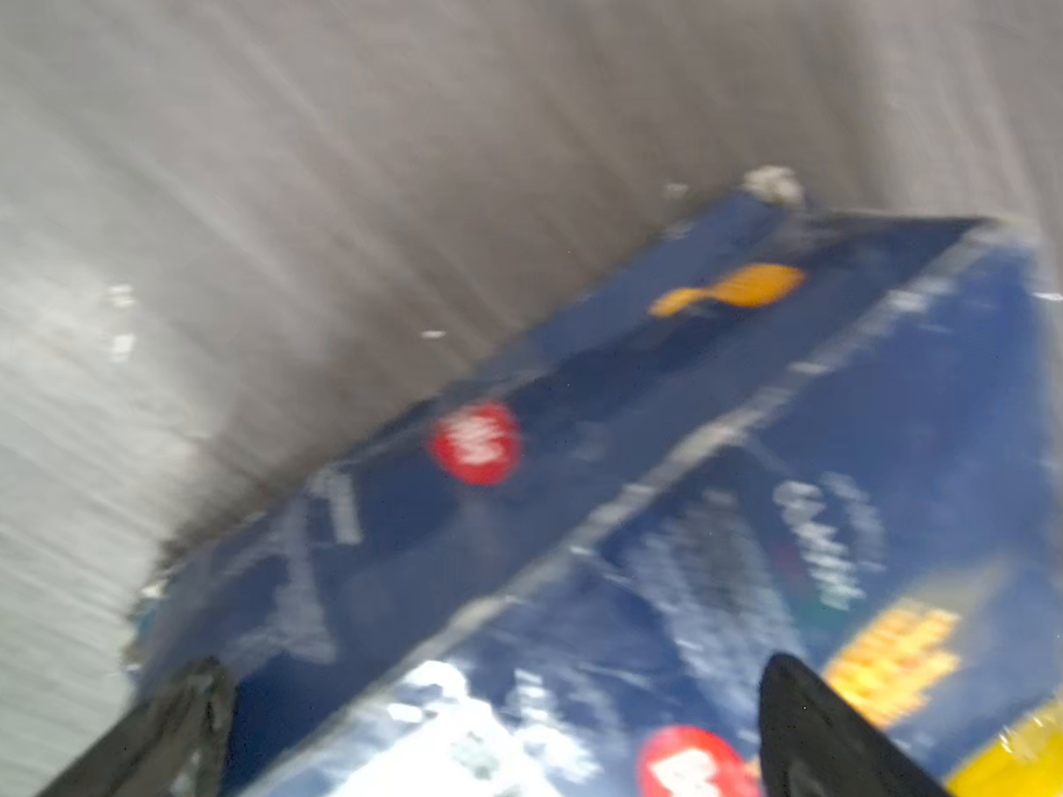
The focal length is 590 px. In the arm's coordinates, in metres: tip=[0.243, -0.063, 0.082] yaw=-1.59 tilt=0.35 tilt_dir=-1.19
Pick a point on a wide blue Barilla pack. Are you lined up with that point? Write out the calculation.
Wide blue Barilla pack: pixel (747, 465)
Going straight down, the gripper lands at: (481, 692)
Error right in the image ~ 0.047 m
Error up in the image ~ 0.030 m
Image right, in the arm's axes = (cos(yaw), sin(yaw)) = (cos(-1.59), sin(-1.59)) = (-0.019, -1.000)
Image up, in the arm's axes = (-sin(yaw), cos(yaw)) = (1.000, -0.019)
Move = error right * image right + error up * image up = 0.047 * (-0.019, -1.000) + 0.030 * (1.000, -0.019) = (0.029, -0.048) m
Target = tip + move = (0.243, -0.063) + (0.029, -0.048) = (0.272, -0.111) m
Distance to move = sqrt(0.029**2 + (-0.048)**2) = 0.056 m
Lined up (within 0.02 m)? 0.056 >= 0.02, so no
